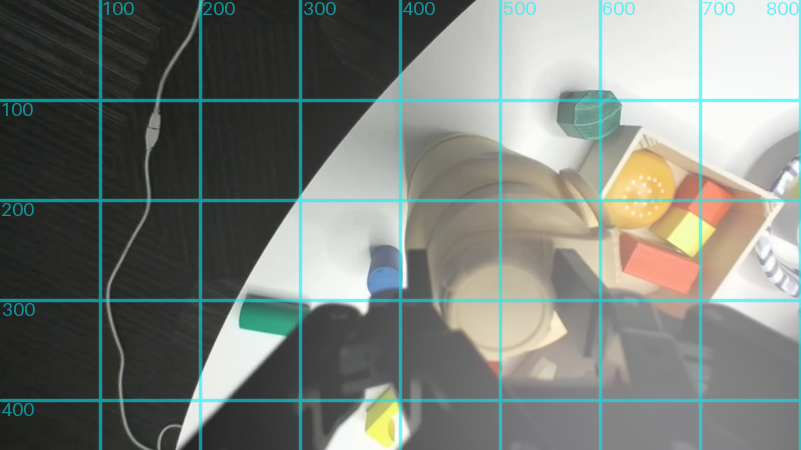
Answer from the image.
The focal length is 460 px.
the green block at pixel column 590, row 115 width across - 50 millimeters
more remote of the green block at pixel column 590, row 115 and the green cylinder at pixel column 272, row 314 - the green cylinder
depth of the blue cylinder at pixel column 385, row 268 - 374 millimeters
